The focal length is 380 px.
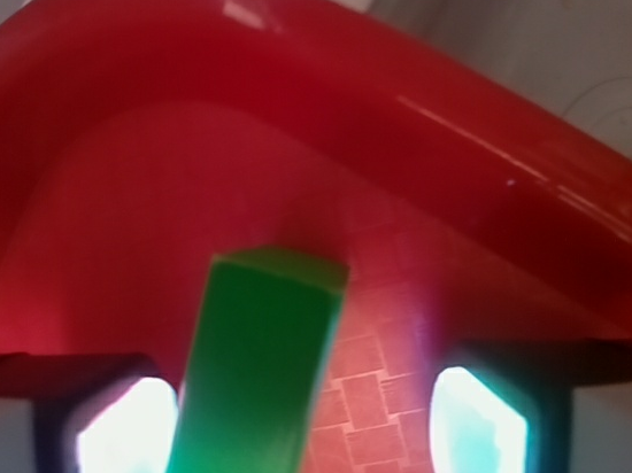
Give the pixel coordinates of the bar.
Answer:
(255, 378)

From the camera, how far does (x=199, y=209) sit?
0.112 metres

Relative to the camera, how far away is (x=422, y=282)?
109mm

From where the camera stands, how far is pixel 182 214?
4.43 inches

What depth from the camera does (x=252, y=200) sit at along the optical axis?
0.111 meters

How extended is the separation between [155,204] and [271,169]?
0.038m

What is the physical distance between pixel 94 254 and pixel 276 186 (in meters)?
0.063

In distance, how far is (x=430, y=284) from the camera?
109 millimetres

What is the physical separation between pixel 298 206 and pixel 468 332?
6.0cm

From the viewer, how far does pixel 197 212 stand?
0.368ft

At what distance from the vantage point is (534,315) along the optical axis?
108 mm

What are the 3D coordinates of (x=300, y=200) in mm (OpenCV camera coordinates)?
(-4, -10, 110)

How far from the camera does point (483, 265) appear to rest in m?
0.108

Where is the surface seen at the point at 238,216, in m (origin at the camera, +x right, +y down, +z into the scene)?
(-0.023, -0.006, 0.111)
